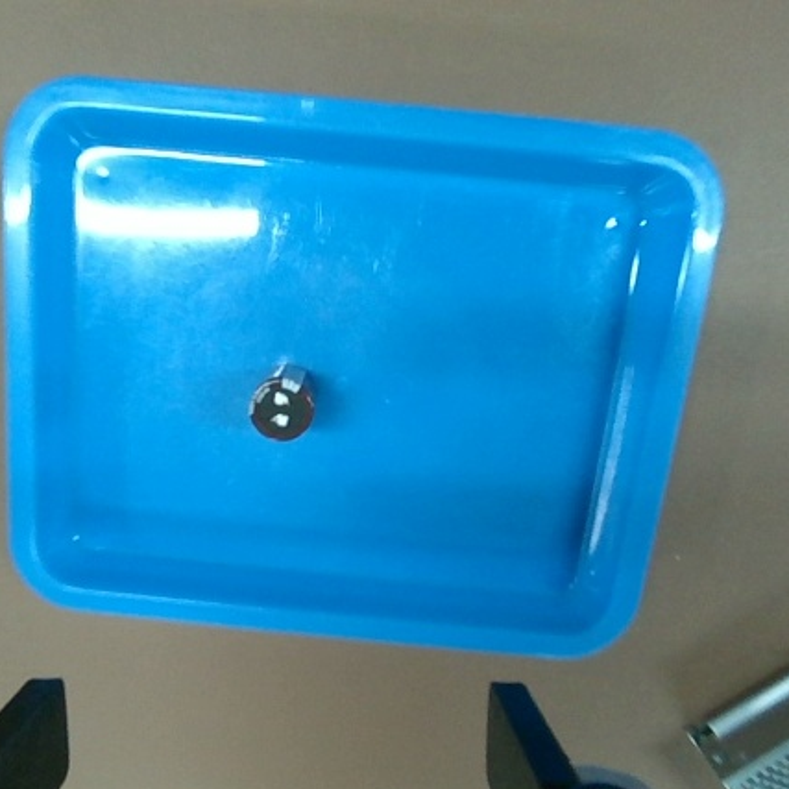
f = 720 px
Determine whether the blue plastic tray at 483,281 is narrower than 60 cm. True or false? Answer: True
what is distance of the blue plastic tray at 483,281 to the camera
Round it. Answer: The depth is 37 cm.
